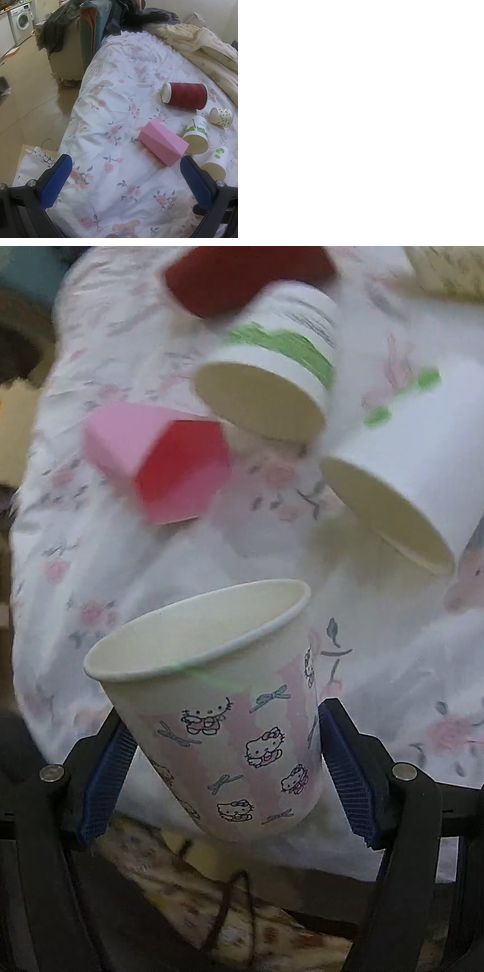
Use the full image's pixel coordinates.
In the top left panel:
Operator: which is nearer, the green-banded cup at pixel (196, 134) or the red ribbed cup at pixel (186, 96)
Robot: green-banded cup
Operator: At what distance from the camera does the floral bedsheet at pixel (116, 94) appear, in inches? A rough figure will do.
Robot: 12
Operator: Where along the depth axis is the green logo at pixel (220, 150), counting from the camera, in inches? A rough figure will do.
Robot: 9
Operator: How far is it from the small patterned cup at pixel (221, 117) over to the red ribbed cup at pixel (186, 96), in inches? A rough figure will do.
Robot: 6
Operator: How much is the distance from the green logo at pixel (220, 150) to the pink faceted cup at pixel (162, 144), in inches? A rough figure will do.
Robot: 7
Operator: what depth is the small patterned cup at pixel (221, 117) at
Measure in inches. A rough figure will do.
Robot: 12
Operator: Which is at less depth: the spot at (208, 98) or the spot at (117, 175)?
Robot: spot at (117, 175)
